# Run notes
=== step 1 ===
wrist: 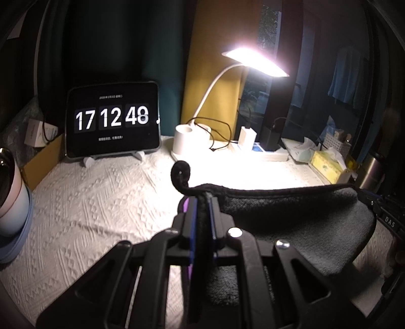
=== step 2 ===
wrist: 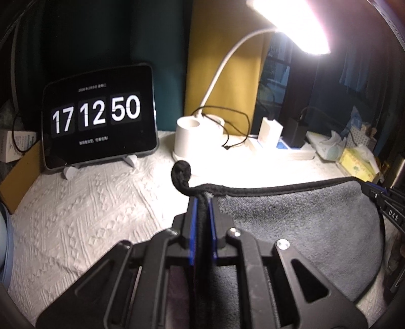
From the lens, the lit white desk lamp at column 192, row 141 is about 26.0 cm away.
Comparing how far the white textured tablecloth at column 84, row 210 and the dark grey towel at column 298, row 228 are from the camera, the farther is the white textured tablecloth.
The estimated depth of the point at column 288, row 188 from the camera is 13.9 cm.
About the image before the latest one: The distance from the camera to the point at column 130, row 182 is 27.6 cm.
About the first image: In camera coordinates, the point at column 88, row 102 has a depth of 28.0 cm.
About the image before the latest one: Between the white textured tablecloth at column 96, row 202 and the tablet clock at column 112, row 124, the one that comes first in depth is the white textured tablecloth.
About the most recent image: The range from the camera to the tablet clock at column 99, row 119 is 23.1 cm.
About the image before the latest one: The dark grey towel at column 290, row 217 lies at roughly 12.4 cm from the camera.
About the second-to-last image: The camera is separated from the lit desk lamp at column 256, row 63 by 19.7 cm.
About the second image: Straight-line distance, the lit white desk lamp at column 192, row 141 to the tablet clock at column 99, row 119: 18.0 cm.
